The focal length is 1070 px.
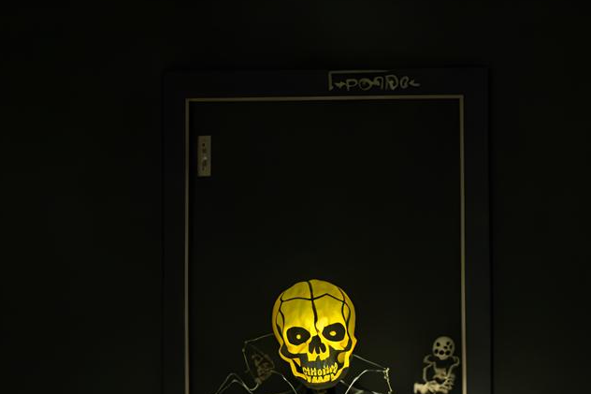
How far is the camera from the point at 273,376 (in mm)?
3715

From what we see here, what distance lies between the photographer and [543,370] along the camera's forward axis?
365cm

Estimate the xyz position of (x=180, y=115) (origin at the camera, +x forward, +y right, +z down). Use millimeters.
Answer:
(3827, -402, -285)

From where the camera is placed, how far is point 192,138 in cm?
384

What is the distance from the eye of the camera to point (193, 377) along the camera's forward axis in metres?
3.73

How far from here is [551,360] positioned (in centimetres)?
365

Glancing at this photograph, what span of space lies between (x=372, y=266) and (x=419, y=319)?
0.81ft

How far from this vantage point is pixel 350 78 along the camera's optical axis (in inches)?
149

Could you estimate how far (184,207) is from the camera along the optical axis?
3.79 metres

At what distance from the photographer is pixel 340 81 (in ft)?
12.4

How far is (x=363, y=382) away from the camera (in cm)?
369

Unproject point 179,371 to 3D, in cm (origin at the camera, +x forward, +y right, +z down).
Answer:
(372, -40, 61)

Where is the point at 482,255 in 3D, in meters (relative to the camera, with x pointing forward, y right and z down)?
(3.68, 0.65, 0.20)
